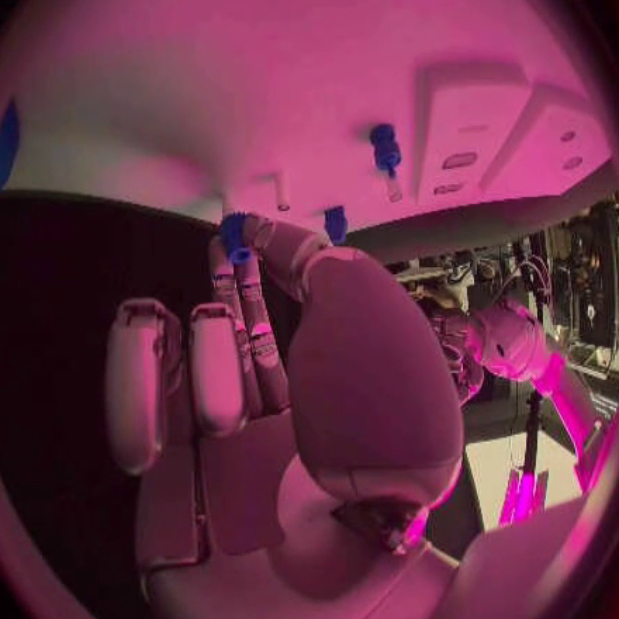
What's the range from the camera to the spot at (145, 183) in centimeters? 7.1
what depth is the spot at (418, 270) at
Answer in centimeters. 129.4
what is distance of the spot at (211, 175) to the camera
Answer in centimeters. 8.8
